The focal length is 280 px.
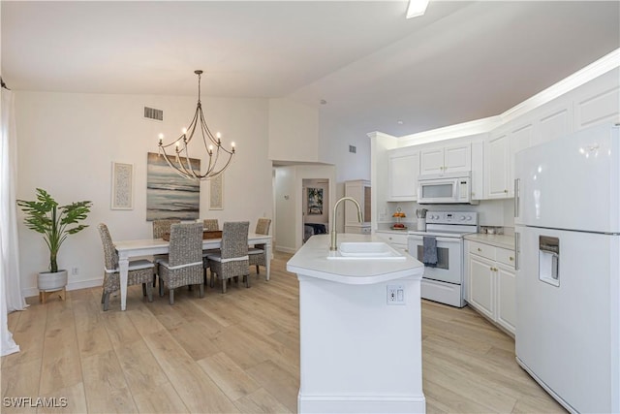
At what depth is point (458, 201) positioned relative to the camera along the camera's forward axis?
143 inches

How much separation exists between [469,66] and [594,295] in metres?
3.44

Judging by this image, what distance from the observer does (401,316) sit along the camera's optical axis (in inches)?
62.7

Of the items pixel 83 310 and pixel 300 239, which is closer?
pixel 83 310

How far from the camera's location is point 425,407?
163cm

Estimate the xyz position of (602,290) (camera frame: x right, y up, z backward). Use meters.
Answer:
(1.48, -0.42, -1.43)

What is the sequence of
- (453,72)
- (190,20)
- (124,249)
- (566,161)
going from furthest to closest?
(453,72) → (124,249) → (190,20) → (566,161)

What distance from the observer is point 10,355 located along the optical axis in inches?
88.3

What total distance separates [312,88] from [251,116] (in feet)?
4.58

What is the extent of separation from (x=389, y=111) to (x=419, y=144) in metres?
2.12

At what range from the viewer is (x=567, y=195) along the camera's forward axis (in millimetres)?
1616

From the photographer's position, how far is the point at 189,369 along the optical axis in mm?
2055

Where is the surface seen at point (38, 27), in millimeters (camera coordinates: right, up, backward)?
(-2390, 1576, -2490)

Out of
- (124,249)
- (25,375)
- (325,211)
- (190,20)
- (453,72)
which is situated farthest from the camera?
(325,211)

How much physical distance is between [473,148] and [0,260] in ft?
15.7

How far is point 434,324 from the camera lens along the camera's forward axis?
2.87 m

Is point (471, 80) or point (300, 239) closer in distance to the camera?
point (471, 80)

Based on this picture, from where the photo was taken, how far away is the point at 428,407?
5.47ft

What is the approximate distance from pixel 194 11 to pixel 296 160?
4.02 meters

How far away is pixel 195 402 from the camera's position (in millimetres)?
1711

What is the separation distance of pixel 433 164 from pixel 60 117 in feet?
17.3

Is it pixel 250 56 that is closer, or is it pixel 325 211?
pixel 250 56

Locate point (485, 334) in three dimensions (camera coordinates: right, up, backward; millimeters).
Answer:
(1624, -1181, -2615)
